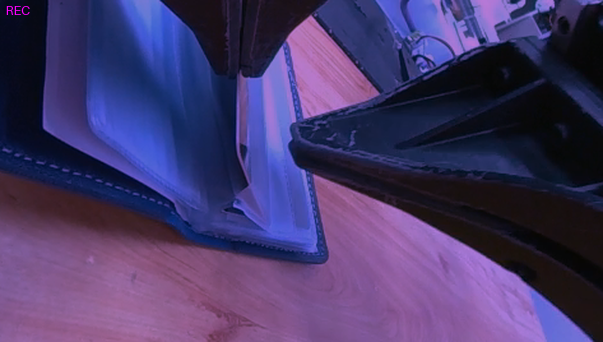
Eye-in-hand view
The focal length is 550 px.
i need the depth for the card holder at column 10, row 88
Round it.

0.11m

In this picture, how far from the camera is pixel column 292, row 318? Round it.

0.19m

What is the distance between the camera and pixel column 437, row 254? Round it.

0.39m

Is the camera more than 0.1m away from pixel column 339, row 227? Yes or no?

yes

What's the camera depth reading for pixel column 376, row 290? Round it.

0.27m

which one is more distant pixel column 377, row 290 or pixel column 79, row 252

pixel column 377, row 290

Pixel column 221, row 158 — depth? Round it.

0.16m

